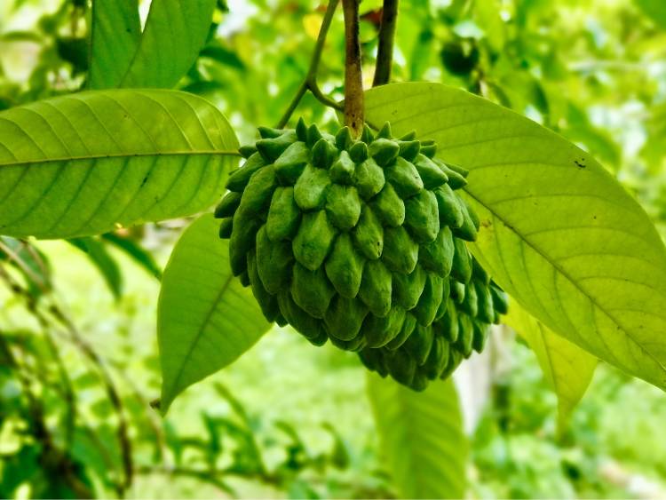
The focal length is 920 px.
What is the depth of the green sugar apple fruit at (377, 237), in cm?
31.5
